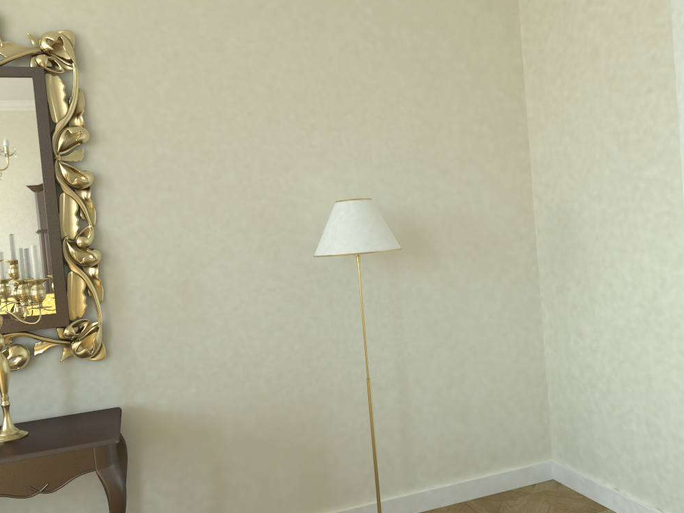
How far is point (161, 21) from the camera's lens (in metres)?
2.67

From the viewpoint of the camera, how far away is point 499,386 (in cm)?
321

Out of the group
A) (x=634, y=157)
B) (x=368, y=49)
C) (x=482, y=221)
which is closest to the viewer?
(x=634, y=157)

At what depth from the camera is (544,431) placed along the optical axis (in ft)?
10.8

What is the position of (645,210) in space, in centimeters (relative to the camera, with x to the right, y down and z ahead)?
(128, -20, 257)

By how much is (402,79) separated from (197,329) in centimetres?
156

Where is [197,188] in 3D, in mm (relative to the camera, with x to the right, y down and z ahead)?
(-638, -299, 2715)

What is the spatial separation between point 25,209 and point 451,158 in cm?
196

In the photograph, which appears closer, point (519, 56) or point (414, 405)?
point (414, 405)

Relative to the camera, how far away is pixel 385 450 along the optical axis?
300 cm

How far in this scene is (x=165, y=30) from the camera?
2671mm

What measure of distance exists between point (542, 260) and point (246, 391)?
1.68 meters

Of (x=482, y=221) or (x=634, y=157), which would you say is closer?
(x=634, y=157)

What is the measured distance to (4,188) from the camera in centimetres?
242

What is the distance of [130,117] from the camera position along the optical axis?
2.62 metres

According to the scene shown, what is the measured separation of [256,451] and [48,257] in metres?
1.23

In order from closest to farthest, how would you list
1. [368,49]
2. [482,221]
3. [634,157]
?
1. [634,157]
2. [368,49]
3. [482,221]

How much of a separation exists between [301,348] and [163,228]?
32.6 inches

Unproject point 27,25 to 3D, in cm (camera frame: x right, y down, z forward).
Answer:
(-127, -94, 250)

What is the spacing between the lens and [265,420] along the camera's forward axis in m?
2.81

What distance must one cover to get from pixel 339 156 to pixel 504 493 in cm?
193

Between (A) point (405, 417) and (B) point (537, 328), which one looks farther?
(B) point (537, 328)

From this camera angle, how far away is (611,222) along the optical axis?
9.06ft
